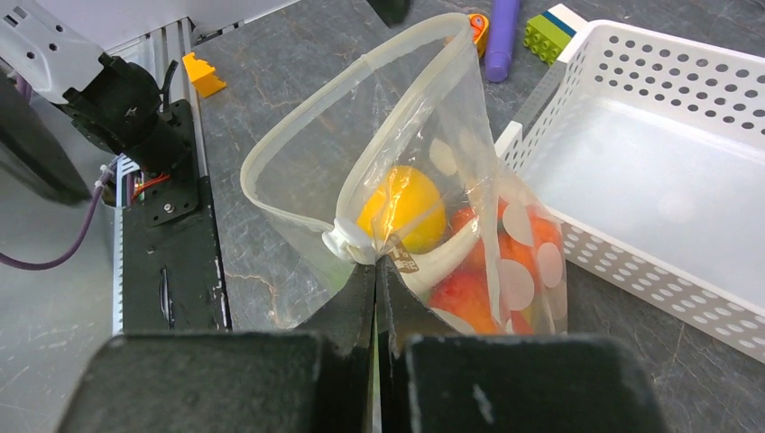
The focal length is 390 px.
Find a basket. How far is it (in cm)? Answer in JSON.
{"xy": [639, 153], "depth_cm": 38.2}
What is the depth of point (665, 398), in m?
0.292
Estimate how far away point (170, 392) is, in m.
0.031
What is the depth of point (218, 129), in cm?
52.5
